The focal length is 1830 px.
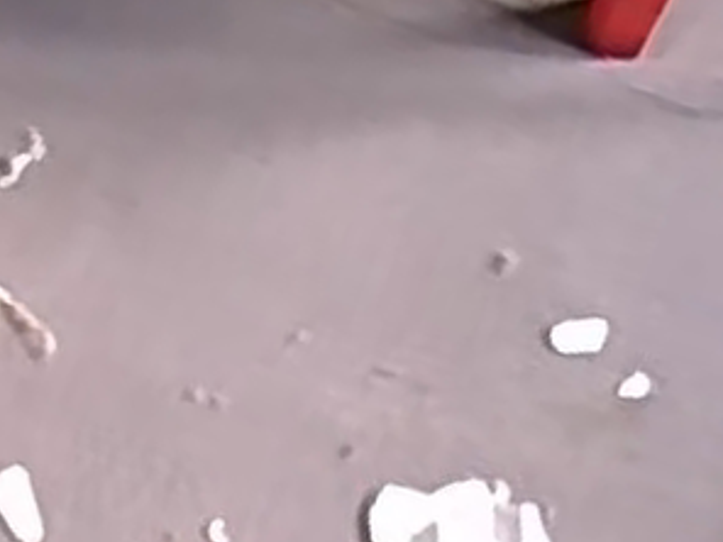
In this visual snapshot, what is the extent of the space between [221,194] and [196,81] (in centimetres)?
9.3

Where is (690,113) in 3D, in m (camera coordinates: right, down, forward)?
(0.233, -0.113, 1.349)

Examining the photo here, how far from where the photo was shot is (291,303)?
1295 mm

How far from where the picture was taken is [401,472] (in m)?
1.269

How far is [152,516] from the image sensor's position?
4.088 feet

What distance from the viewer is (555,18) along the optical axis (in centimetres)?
139.3

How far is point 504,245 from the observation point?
1.332m

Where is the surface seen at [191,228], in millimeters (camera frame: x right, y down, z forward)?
(-122, -31, 1316)

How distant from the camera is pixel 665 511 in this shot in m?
1.277

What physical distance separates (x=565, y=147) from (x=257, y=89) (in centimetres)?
22.8

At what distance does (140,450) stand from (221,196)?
0.197 meters

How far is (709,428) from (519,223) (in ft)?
0.630

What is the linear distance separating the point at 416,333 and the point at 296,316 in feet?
0.277

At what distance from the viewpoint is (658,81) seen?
4.626 ft

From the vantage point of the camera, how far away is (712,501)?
127.5 cm

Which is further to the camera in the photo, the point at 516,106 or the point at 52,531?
the point at 516,106

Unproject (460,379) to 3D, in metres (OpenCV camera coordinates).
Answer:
(0.068, 0.075, 1.296)

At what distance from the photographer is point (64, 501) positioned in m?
1.242

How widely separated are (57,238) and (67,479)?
17.6 cm
